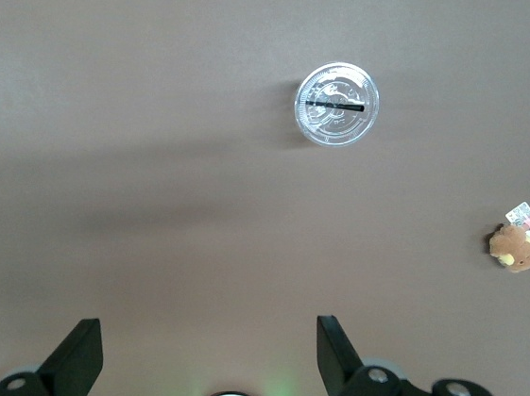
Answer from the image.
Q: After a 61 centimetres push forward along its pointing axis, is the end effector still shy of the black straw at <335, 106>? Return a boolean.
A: false
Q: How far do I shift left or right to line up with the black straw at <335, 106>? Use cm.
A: 13.6 to the right
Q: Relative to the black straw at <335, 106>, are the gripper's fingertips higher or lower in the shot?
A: lower
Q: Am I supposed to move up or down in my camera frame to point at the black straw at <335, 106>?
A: up
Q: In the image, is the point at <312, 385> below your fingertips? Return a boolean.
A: true
